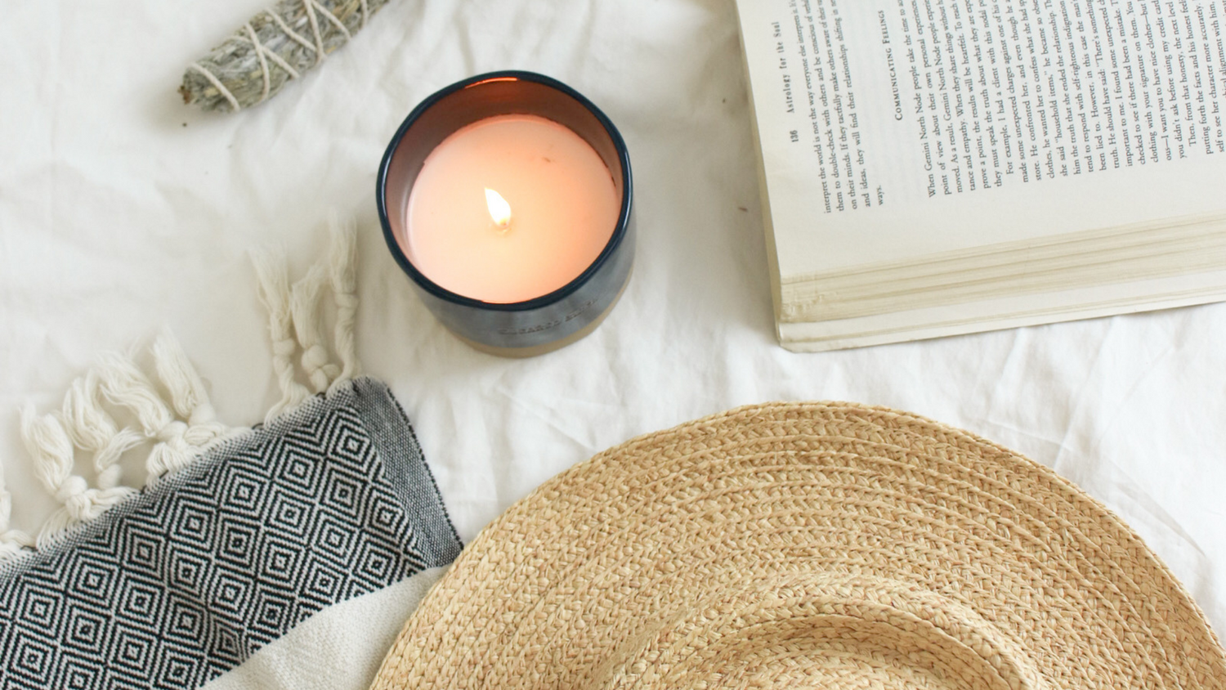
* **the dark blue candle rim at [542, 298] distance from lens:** 14 in.
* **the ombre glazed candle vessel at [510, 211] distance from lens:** 16 in.
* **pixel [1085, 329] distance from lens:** 17 in.
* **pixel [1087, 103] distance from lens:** 17 in.
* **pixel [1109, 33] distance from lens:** 17 in.
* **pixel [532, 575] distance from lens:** 16 in.
